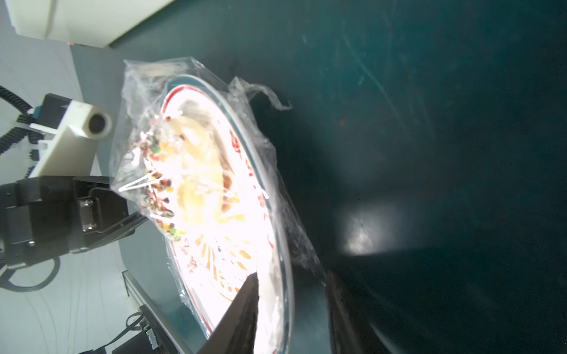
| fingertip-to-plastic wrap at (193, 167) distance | 78 millimetres |
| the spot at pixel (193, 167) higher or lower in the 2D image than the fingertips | higher |
